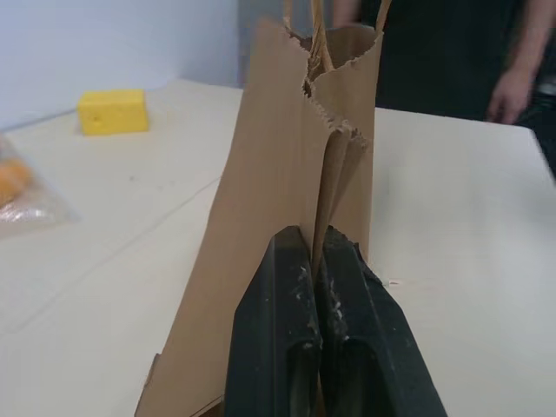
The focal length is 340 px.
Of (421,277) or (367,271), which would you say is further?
(421,277)

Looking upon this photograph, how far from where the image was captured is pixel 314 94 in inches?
3.43

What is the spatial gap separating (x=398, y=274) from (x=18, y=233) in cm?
37.5

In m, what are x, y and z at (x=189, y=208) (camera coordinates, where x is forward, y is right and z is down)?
(0.388, -0.101, 0.000)

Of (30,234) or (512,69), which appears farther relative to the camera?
(512,69)

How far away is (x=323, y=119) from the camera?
71 mm

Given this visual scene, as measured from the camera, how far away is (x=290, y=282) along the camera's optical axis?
0.216ft

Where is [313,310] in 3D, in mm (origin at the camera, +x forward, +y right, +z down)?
(62, 6, 18)

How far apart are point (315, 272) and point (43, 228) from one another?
14.87 inches

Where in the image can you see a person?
[487, 51]

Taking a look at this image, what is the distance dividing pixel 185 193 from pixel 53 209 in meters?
0.145

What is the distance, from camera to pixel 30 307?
26.9cm

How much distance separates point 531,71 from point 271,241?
1041mm

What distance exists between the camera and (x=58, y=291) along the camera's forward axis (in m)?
0.283

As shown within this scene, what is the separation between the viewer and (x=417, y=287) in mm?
290

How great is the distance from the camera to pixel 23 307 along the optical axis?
26.9 centimetres

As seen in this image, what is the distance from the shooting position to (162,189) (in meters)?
0.422

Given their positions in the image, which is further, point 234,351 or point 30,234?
point 30,234
